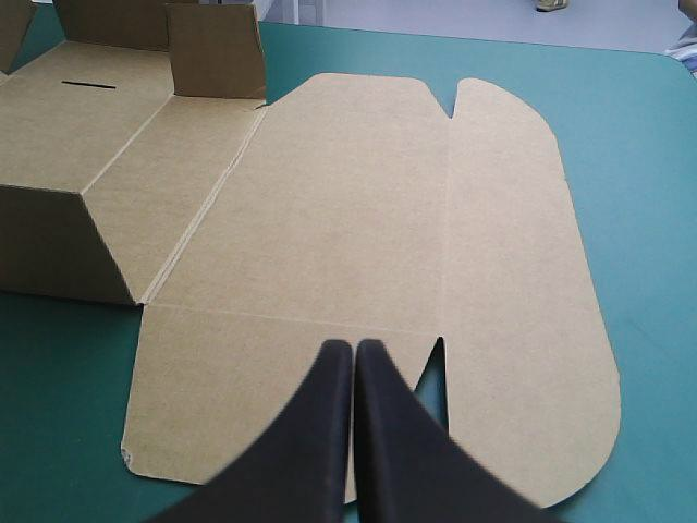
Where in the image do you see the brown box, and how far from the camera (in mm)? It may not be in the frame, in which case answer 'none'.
(359, 208), 419 mm

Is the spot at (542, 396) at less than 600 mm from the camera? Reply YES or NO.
YES

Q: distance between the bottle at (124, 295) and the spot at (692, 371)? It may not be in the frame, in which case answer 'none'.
none

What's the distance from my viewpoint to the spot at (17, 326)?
About 318 mm

